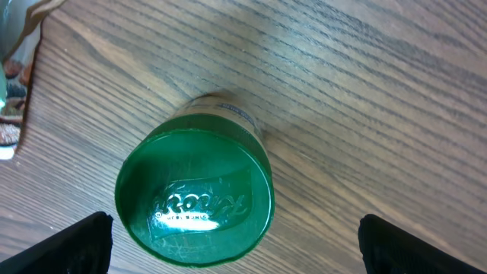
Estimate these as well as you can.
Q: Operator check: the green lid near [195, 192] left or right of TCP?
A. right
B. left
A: B
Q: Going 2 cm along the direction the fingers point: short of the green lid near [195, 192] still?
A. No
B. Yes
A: A
